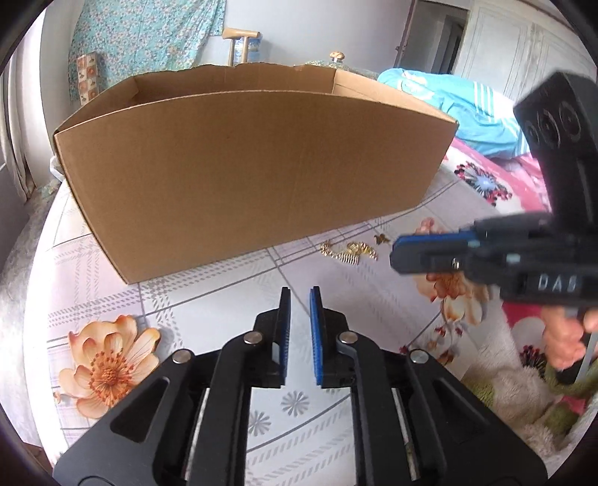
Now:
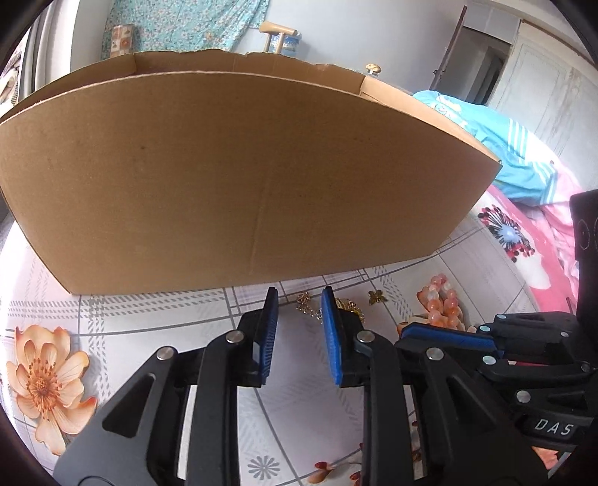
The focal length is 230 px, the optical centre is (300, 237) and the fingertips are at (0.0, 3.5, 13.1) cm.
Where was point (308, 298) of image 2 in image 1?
[329, 246]
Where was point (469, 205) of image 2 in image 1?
[438, 163]
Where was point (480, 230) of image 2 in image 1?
[457, 183]
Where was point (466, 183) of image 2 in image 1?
[433, 146]
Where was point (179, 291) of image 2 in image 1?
[230, 257]
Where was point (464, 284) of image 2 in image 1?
[450, 226]
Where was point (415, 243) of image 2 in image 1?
[404, 198]
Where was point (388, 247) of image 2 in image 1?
[382, 199]
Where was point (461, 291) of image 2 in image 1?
[448, 230]
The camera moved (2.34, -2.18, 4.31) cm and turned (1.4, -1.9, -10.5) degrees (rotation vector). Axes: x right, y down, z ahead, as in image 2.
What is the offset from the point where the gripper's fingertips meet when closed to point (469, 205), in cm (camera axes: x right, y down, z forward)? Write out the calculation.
Same point in image 1: (438, 163)
Lens distortion: too large to triangulate
Depth by eye ≈ 14.2 cm
Right of the camera ≈ 13.1 cm
Down from the camera ≈ -2.5 cm
From the fingertips = (right, down, depth) − fingertips = (13.1, -2.5, 14.2) − (0.0, 3.5, 13.1) = (13.1, -6.0, 1.1) cm
If I closed now, would that point be between the fingertips? no
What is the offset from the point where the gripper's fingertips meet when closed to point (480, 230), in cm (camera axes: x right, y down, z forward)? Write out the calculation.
Same point in image 1: (457, 183)
Lens distortion: too large to triangulate
Depth by eye ≈ 23.1 cm
Right of the camera ≈ 23.4 cm
Down from the camera ≈ -0.9 cm
From the fingertips = (right, down, depth) − fingertips = (23.4, -0.9, 23.1) − (0.0, 3.5, 13.1) = (23.4, -4.4, 10.0) cm
If I closed now, would that point be between the fingertips? no
